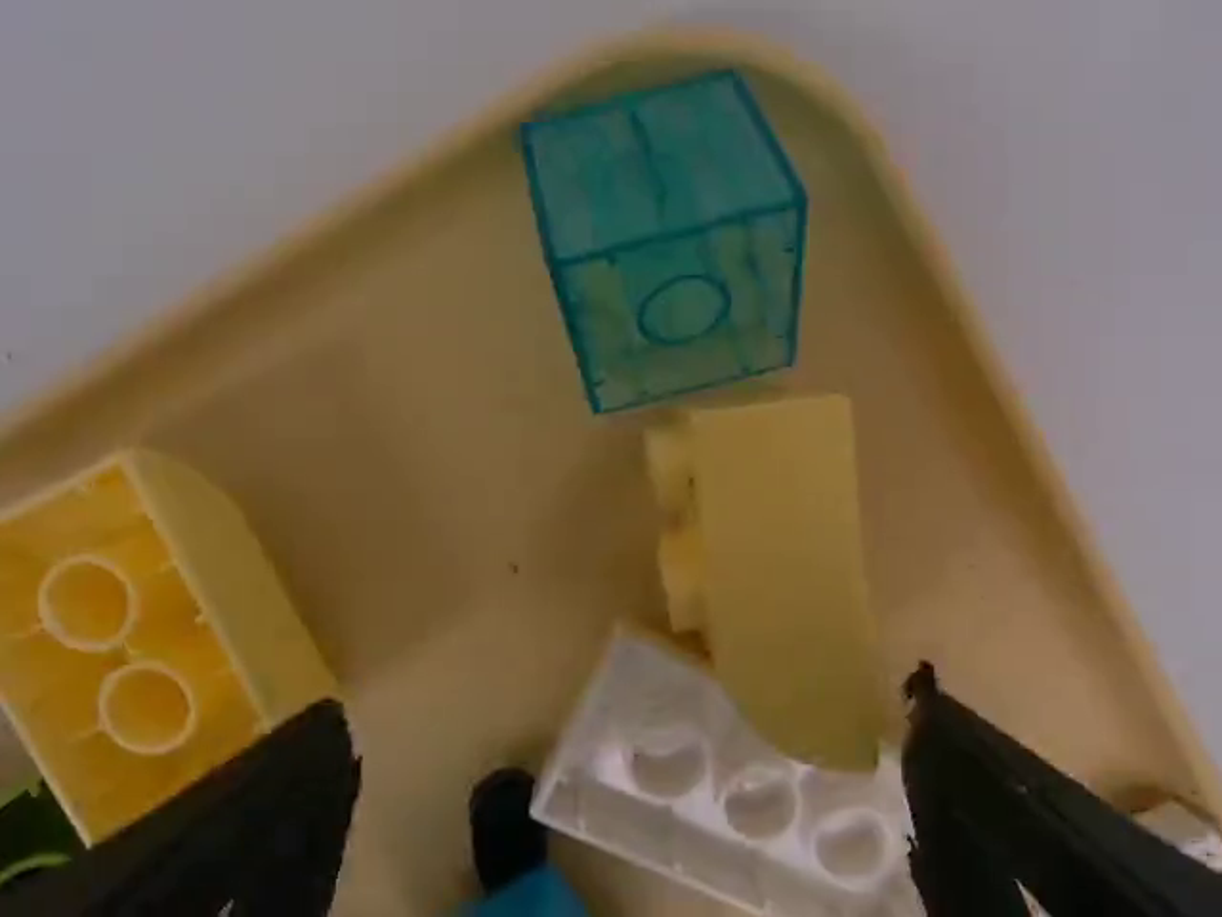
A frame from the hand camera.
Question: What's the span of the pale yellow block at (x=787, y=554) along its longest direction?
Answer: About 4.4cm, I think.

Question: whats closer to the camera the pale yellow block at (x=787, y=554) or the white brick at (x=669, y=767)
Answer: I'd say the pale yellow block.

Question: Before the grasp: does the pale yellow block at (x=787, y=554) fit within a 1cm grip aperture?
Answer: No

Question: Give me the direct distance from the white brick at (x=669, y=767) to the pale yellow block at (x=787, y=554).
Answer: roughly 4.4cm

